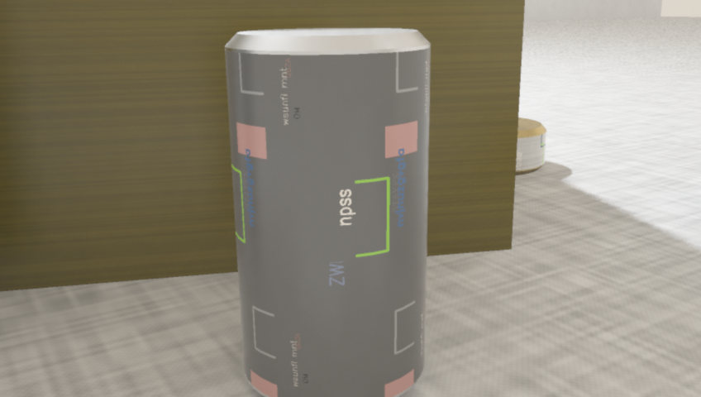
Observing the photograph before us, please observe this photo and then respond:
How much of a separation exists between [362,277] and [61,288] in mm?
189

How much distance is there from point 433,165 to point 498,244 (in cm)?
5.9

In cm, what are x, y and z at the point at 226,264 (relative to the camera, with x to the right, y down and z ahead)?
(-6.3, 3.3, 35.1)

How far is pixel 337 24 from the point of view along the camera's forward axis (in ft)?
1.083

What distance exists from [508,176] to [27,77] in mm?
239

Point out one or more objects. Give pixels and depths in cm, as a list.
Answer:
- can (331, 208): 20.6 cm

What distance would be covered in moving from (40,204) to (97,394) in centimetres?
11.9

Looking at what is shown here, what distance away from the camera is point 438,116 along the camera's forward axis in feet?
1.155

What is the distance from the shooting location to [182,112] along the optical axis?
32.7 centimetres

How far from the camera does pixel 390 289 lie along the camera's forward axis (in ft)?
0.721

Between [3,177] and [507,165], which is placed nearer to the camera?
[3,177]

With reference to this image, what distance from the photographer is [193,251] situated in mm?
346

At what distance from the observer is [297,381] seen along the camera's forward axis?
0.735ft

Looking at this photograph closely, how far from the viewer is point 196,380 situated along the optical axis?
0.252 meters

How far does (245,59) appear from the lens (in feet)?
0.669

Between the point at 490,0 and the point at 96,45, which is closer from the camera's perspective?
the point at 96,45

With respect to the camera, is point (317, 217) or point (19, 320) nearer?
point (317, 217)

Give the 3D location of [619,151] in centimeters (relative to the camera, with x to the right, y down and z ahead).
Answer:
(23.9, -4.1, 61.9)
